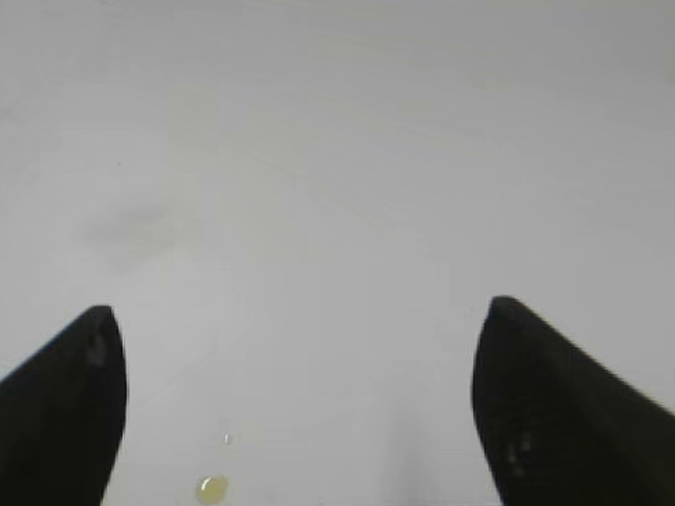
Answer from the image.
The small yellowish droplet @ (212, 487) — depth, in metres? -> I'd say 0.324 metres.
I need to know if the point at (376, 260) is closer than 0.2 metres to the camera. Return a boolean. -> false
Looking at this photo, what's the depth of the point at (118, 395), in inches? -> Approximately 4.5 inches.
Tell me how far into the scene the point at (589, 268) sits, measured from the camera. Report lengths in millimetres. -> Estimated at 352 millimetres.
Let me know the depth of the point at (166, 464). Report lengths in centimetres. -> Roughly 32.6 centimetres from the viewpoint.
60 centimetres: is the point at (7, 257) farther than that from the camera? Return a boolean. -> false
